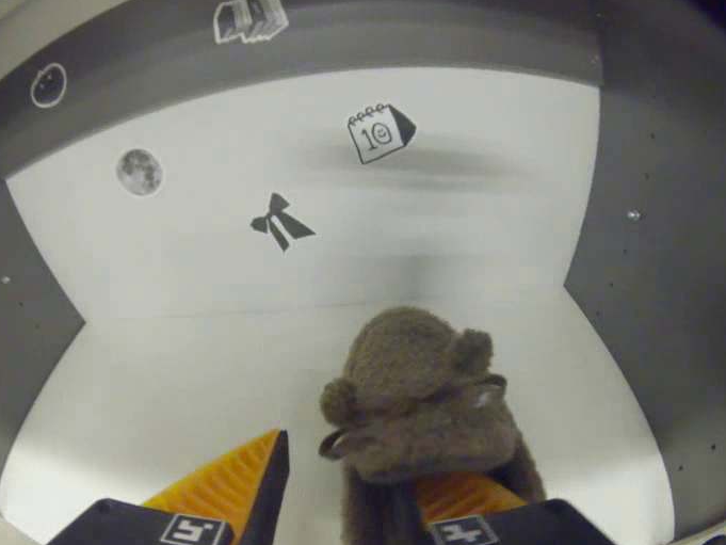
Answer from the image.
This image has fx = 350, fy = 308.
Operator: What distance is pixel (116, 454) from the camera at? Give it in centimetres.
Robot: 16.4 centimetres
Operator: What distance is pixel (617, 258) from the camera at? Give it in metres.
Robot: 0.196 metres
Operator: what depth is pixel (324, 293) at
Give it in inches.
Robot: 11.0 inches
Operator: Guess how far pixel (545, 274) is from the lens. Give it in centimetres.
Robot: 27.7 centimetres
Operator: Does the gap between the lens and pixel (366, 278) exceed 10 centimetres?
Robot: Yes
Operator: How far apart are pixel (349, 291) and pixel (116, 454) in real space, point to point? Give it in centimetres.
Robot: 24.0 centimetres
